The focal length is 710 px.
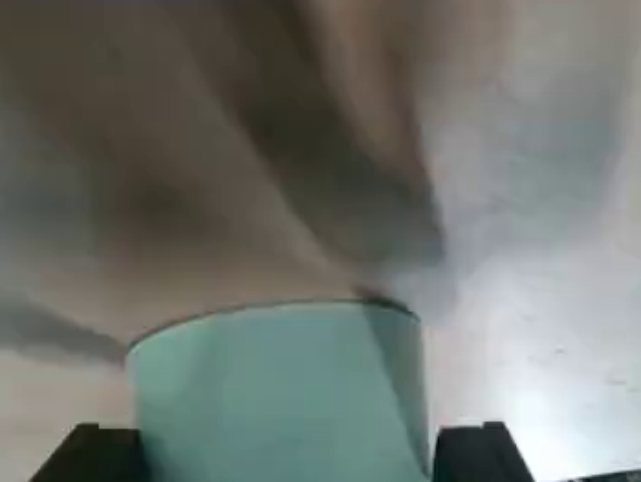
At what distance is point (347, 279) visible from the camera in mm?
144

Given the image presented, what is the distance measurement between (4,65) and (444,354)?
16.0cm

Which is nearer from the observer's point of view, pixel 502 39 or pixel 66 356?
pixel 502 39

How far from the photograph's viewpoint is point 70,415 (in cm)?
22.6

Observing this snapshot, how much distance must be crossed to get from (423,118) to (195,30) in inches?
1.33

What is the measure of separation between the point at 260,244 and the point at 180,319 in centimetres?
4.0

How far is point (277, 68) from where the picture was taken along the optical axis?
0.08 m

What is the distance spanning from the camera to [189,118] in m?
0.09

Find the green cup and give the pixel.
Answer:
(279, 464)

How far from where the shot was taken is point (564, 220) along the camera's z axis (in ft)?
0.43

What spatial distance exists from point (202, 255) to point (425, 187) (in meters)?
0.04

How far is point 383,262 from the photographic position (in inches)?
5.44

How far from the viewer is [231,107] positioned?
8.6 centimetres

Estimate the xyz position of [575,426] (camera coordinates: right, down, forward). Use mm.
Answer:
(142, 103, 394)

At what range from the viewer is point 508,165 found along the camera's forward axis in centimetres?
10.8

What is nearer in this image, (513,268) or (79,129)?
(79,129)

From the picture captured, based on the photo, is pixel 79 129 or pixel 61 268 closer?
pixel 79 129

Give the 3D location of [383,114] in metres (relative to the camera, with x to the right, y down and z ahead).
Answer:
(0.008, -0.016, 0.092)
